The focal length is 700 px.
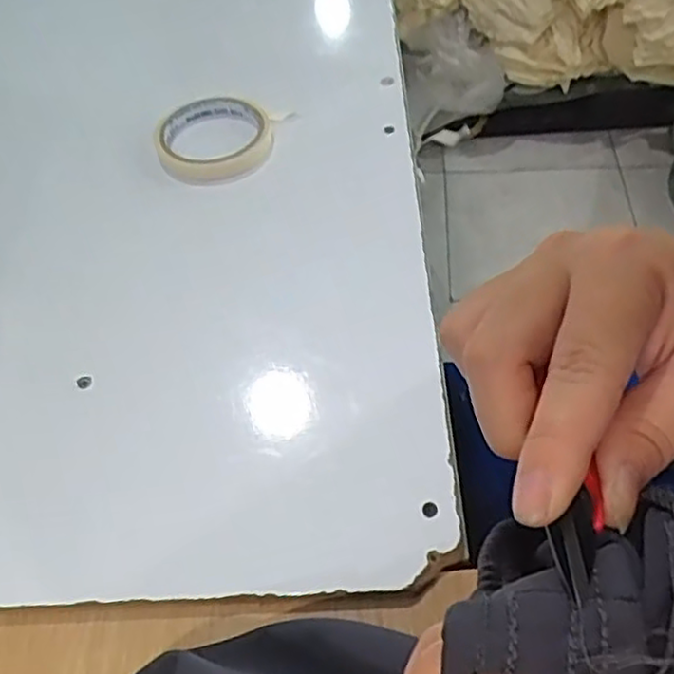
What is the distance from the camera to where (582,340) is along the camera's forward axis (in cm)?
18.5

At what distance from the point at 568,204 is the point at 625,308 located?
1.542 metres

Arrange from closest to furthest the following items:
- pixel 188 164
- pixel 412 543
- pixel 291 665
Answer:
pixel 291 665 → pixel 188 164 → pixel 412 543

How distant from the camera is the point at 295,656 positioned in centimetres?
30.9

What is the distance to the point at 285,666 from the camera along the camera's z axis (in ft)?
1.007

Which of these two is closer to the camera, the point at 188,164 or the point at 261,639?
the point at 261,639

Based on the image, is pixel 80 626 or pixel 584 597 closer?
pixel 584 597

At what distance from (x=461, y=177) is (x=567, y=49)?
0.352m

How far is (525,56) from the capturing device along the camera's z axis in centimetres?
153.0

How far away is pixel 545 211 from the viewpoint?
162.0cm

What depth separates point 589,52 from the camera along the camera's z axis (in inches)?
61.12

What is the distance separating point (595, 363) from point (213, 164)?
0.401 meters

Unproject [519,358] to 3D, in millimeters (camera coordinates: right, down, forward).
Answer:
(52, 6, 199)

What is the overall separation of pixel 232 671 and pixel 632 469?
20.7 centimetres

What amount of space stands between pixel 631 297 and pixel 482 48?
161.1cm

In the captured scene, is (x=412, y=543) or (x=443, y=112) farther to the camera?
(x=443, y=112)

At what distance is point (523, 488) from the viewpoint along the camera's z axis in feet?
0.565

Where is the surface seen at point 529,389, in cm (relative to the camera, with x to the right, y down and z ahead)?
(5.5, 1.5, 19.9)

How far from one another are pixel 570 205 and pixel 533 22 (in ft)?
1.345

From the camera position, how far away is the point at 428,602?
33.8 cm

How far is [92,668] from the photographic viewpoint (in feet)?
1.087

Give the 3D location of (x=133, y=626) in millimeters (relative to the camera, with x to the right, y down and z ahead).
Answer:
(-100, 141, 341)

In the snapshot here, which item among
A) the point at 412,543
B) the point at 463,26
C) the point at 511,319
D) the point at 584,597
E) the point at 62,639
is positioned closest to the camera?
the point at 584,597
